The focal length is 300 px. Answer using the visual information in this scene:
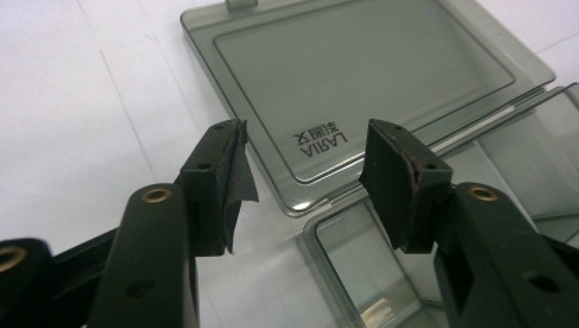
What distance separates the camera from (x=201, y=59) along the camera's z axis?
0.181m

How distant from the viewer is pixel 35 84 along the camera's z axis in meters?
0.157

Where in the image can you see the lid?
(357, 73)

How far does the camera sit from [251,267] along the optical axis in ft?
0.495

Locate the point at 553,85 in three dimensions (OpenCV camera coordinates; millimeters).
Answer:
(211, -62, 239)

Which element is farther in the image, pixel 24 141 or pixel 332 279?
pixel 24 141

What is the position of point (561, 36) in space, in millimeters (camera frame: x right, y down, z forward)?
(238, -111, 262)

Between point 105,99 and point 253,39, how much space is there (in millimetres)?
93

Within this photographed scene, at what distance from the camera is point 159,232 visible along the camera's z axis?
0.064 m

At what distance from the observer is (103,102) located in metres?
0.161

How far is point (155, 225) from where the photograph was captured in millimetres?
66

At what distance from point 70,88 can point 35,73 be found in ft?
0.062

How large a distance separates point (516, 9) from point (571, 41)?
5.6cm

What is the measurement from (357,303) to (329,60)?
0.148 metres

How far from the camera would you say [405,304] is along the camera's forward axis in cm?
15.9

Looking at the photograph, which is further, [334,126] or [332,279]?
[334,126]

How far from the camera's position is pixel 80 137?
0.502 feet
